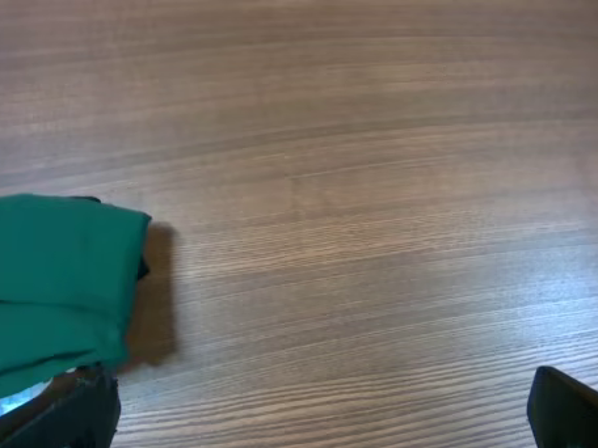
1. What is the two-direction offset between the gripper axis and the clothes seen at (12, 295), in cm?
In the gripper frame, pointing the fingers straight at the clothes seen at (12, 295) calls for a shift of 24.0 centimetres left and 10.9 centimetres down.
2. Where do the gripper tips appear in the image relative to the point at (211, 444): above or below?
In the image, the gripper tips are above the point at (211, 444).
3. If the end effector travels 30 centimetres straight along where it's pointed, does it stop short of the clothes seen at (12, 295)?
no
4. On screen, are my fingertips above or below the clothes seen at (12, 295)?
In the image, the fingertips are below the clothes seen at (12, 295).
